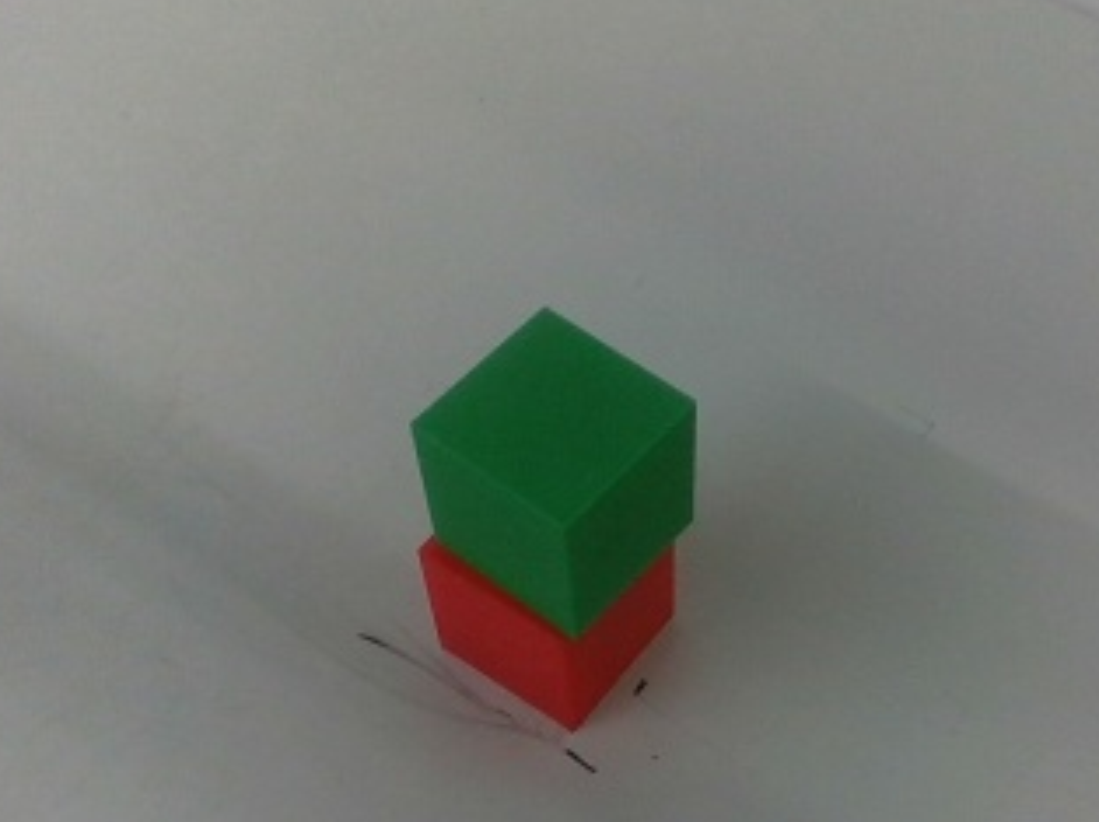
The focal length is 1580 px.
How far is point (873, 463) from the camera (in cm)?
50.1
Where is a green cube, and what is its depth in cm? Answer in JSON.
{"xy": [554, 442], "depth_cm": 37.3}
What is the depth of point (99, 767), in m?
0.45
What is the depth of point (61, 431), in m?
0.52
